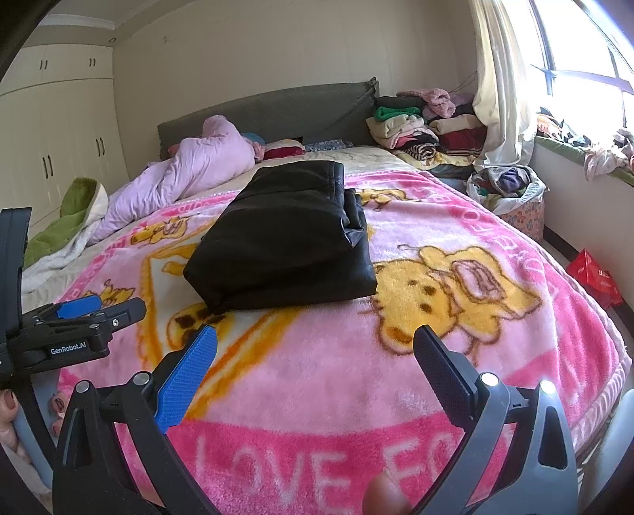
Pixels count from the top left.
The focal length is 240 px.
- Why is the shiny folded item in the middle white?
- It's not white; it's black.
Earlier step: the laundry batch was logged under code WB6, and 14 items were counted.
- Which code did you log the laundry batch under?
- The laundry batch was logged under code WB6.
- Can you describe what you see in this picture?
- A folded black item with a leather-like sheen lies on a pink blanket with yellow cartoon figures, with piles of folded fabric behind it and gripper jaws in the foreground.
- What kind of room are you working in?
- It looks like a bedroom.
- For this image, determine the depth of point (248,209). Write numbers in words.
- Two hundred ninety-nine millimetres
